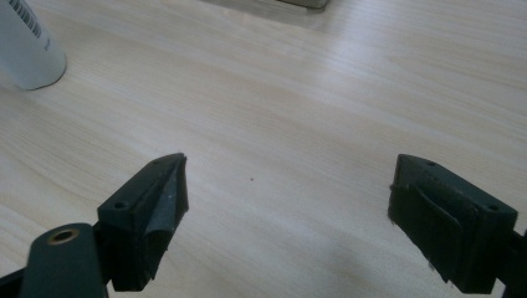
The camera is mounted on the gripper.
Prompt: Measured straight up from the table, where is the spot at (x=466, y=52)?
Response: Approximately 0.000 meters.

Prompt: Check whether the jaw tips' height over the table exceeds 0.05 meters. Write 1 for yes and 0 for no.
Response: 0.

